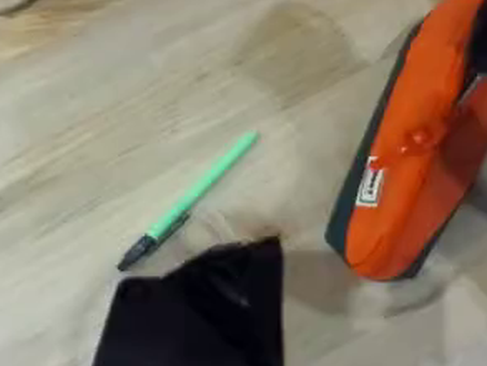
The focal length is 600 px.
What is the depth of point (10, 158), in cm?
46.0
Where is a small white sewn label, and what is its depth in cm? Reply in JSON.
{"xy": [369, 188], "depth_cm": 42.2}
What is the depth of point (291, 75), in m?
0.489
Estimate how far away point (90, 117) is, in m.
0.470
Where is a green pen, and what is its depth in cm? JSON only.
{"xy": [175, 218], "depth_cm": 45.6}
